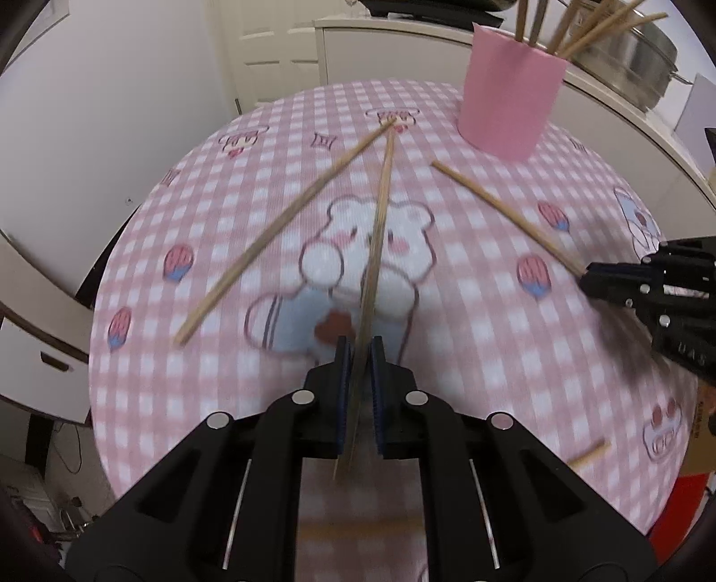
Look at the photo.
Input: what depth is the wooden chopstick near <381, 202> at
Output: The depth of the wooden chopstick near <381, 202> is 0.178 m.
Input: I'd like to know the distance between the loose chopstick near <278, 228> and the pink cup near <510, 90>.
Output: In the real scene, the loose chopstick near <278, 228> and the pink cup near <510, 90> are separated by 0.200 m, point to point.
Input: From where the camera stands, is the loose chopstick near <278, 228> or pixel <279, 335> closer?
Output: Between the loose chopstick near <278, 228> and pixel <279, 335>, the one closer to the camera is pixel <279, 335>.
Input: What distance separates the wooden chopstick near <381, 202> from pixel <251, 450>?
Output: The vector from the wooden chopstick near <381, 202> to pixel <251, 450> has a length of 0.157 m.
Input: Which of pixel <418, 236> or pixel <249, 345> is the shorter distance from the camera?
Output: Between pixel <418, 236> and pixel <249, 345>, the lens is nearest to pixel <249, 345>.
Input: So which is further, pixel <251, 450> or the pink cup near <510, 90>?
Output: Looking at pixel <251, 450> and the pink cup near <510, 90>, the one further back is the pink cup near <510, 90>.
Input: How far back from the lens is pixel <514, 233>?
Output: The camera sees pixel <514, 233> at a depth of 0.163 m.
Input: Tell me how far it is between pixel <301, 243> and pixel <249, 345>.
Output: The actual distance between pixel <301, 243> and pixel <249, 345> is close to 0.067 m.
